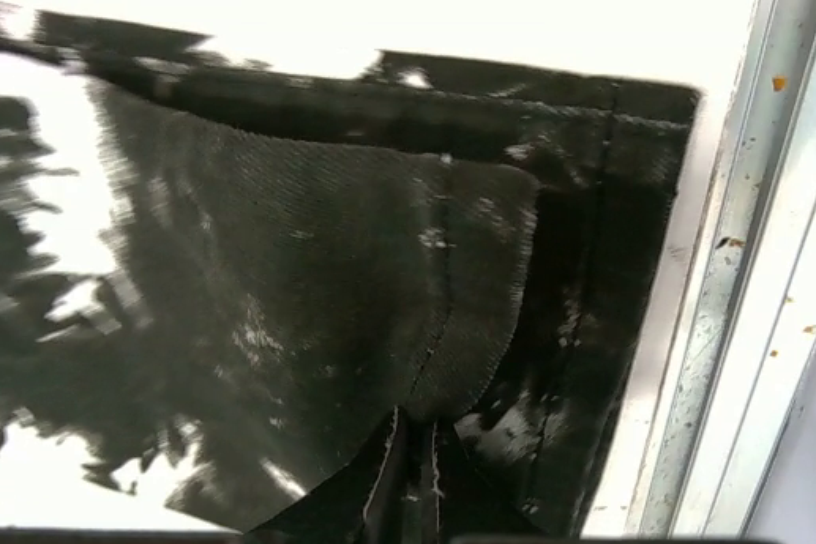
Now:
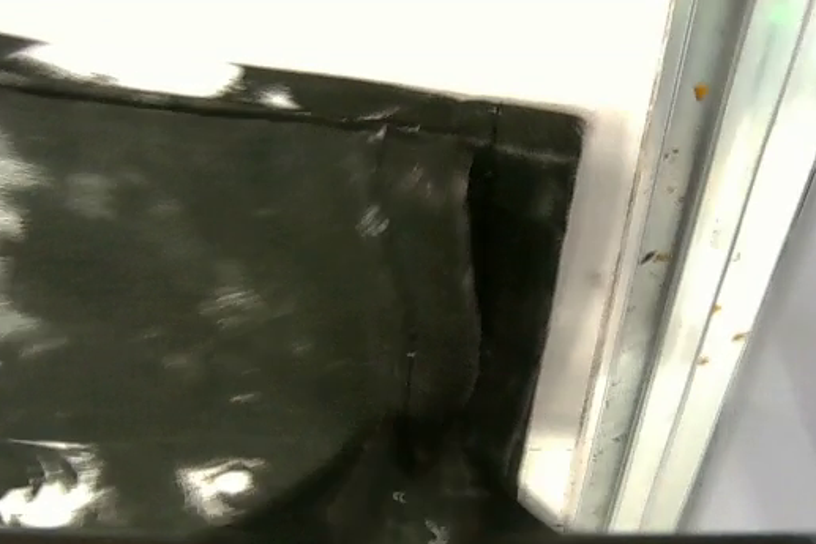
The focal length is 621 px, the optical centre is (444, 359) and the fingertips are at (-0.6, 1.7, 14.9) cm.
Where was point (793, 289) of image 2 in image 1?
out of view
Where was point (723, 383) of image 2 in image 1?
[794, 377]
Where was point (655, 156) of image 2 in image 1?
[734, 142]
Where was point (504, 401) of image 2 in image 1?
[601, 369]
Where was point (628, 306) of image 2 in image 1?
[704, 289]
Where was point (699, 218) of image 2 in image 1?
[775, 204]
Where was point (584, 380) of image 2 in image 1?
[664, 358]
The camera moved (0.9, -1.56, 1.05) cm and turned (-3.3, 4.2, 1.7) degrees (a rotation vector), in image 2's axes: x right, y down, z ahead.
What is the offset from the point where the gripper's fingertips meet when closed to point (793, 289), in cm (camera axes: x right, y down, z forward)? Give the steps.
In image 1: out of view, so can't triangulate
Depth by eye ≈ 15.8 cm
Right of the camera = (x − centre x) × depth ÷ focal length = (793 − 444) × 15.8 ÷ 621 = 8.9 cm
Down from the camera = (y − centre y) × depth ÷ focal length = (289 − 359) × 15.8 ÷ 621 = -1.8 cm
From the fingertips = (right, down, depth) − fingertips = (8.9, -1.8, 15.8) − (-0.6, 1.7, 14.9) = (9.5, -3.5, 0.9) cm
Between the fingers? no
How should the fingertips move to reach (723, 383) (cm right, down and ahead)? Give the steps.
In image 1: (794, 377)
Lens distortion: small
With the camera's turn undone = (794, 377) rotated by (3.3, -4.2, -1.7) degrees = (736, 332)
Shift in y = 332 − 383 = -51 px
Pixels from centre = 332 − 359 = -27 px
Depth = (focal length × move down − pixels from centre × move ahead) ÷ shift = (621 × (-1.56) − (-27) × 1.05) ÷ (-51) = (-968.76 − (-28.35)) ÷ (-51) = -940.41 ÷ (-51) = 18.4 cm
Right of the camera = (x − centre x) × depth ÷ focal length = (723 − 444) × 18.4 ÷ 621 = 8.3 cm
Down from the camera = (y − centre y) × depth ÷ focal length = (383 − 359) × 18.4 ÷ 621 = 0.7 cm
From the fingertips = (right, down, depth) − fingertips = (8.3, 0.7, 18.4) − (-0.6, 1.7, 14.9) = (8.9, -1.0, 3.5) cm
Between the fingers? no
